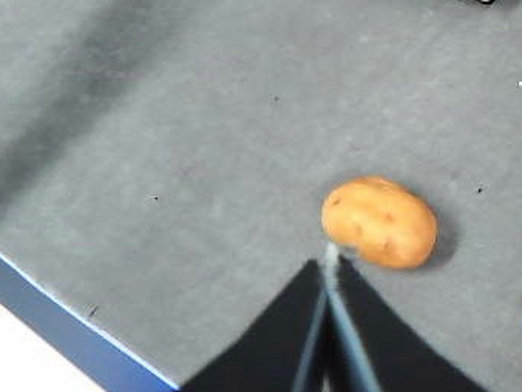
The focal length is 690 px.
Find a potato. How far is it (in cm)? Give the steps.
Position in the image: (371, 213)
Endpoints: (329, 195), (433, 247)
Size in the image = sqrt((433 - 329)^2 + (247 - 195)^2) = 116 px
Actual size: about 8.7 cm
Depth = focal length * actual size / size in the image = 690 * 8.7 / 116 = 51.7 cm
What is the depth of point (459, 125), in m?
0.603
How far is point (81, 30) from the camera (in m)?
0.767
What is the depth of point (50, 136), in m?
0.686
